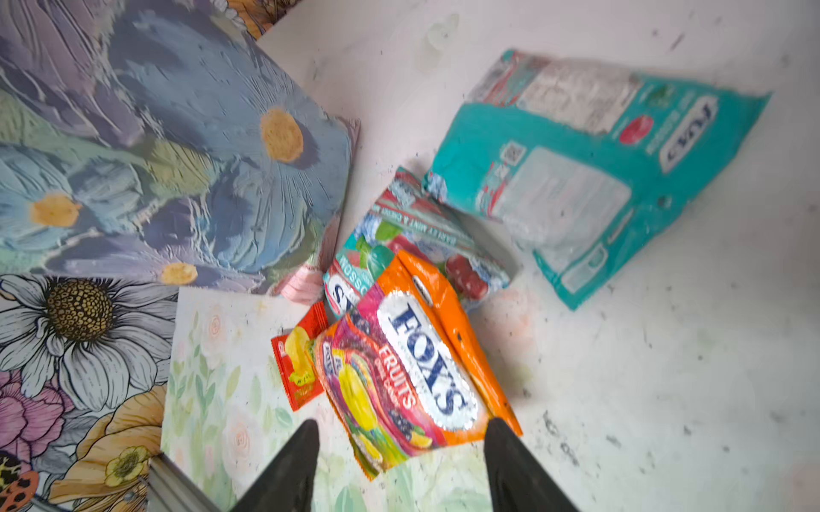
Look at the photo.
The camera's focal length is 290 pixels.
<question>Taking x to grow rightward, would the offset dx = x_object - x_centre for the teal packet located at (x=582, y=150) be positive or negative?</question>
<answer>positive</answer>
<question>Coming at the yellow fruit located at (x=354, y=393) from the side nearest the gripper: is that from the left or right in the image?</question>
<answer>right</answer>
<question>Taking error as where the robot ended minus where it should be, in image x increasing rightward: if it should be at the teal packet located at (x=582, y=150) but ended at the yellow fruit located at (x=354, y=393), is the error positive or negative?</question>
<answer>negative</answer>
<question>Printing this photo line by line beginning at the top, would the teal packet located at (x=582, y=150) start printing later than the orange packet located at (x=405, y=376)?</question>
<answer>no</answer>
